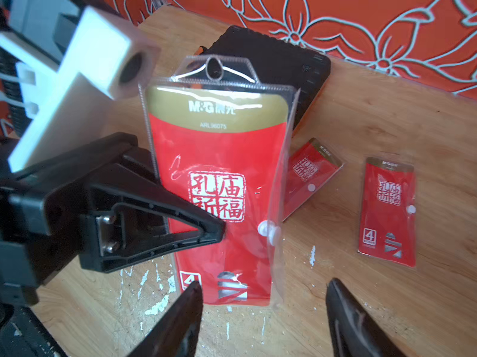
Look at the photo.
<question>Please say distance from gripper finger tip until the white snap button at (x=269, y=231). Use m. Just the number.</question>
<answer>0.050</answer>
